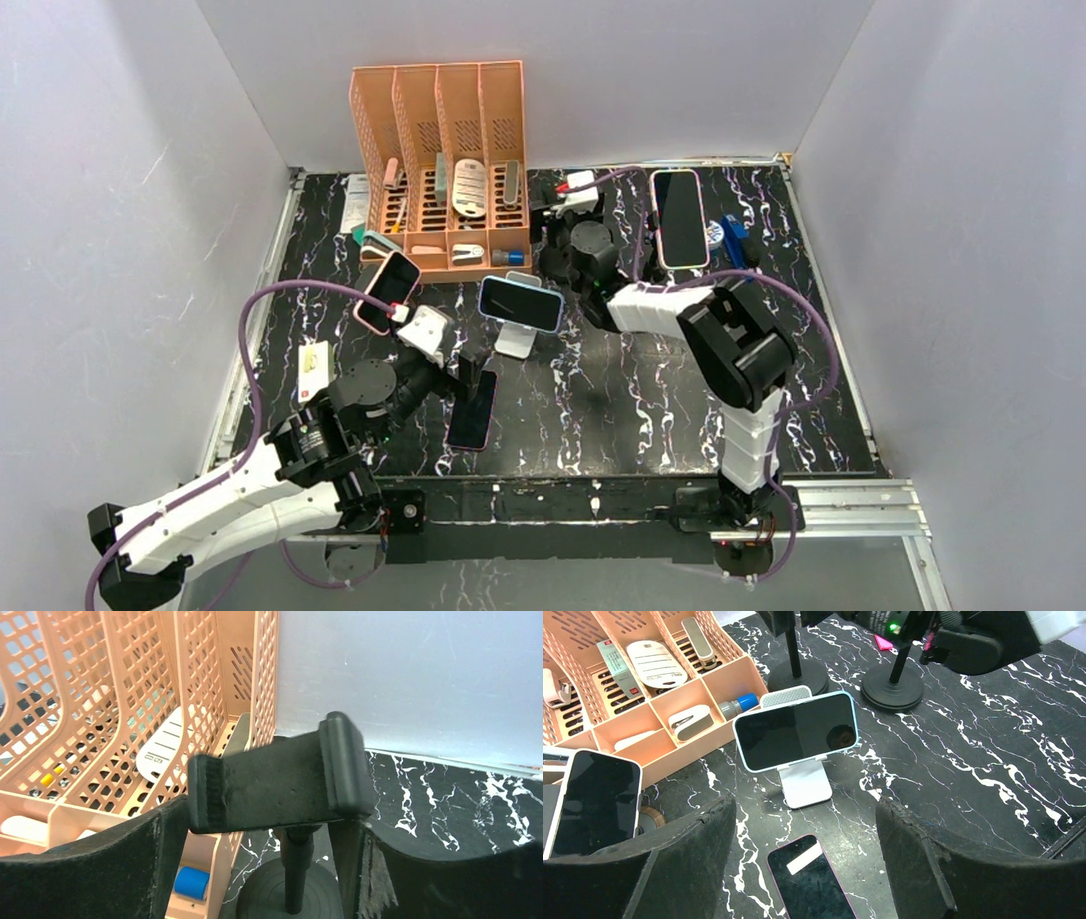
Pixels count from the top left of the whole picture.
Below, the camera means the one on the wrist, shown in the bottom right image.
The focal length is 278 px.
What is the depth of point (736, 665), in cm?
43.1
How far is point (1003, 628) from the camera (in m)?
0.20
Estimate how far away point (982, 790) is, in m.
0.40
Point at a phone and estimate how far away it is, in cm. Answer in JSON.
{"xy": [796, 731], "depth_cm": 34.4}
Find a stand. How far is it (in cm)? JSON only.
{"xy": [804, 784], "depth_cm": 40.3}
